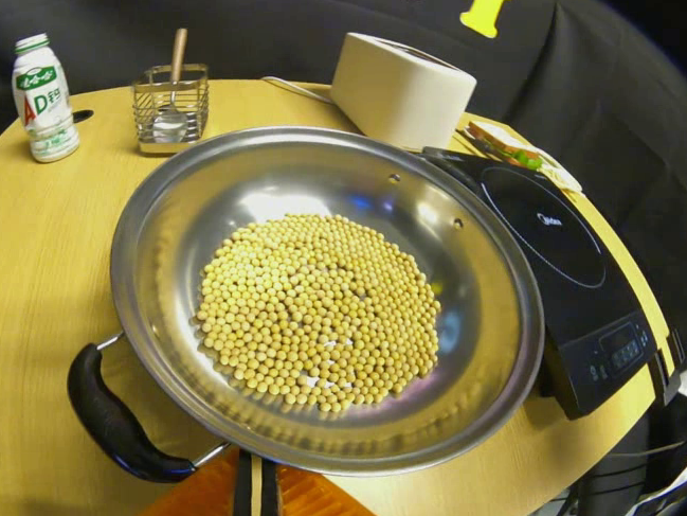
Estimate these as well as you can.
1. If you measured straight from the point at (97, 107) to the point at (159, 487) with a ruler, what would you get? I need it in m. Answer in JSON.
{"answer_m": 0.593}
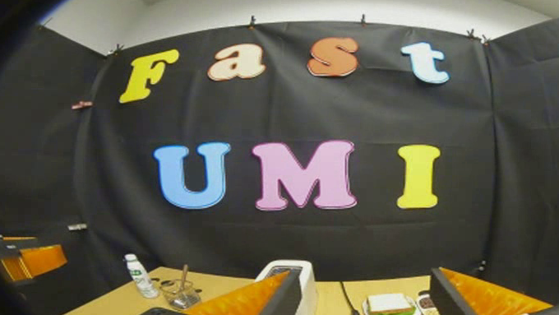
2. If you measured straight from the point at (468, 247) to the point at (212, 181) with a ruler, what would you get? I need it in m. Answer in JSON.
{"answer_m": 1.082}
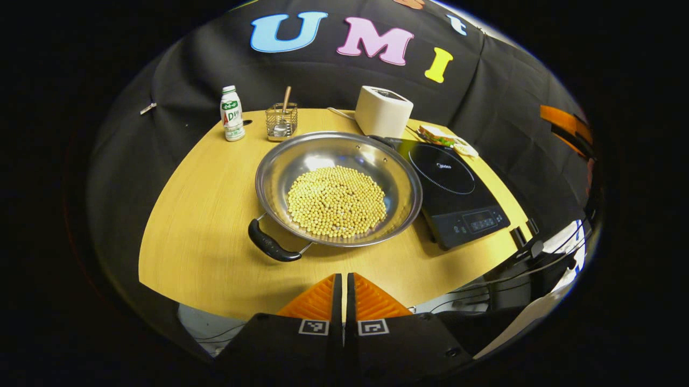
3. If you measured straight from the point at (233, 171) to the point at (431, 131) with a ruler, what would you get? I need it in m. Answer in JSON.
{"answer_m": 0.648}
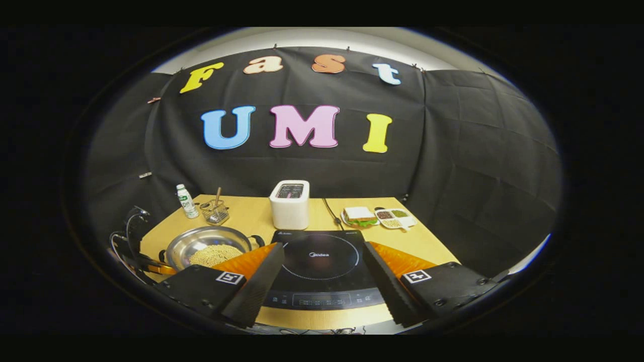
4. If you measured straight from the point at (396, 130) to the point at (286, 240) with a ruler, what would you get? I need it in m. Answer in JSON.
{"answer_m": 0.891}
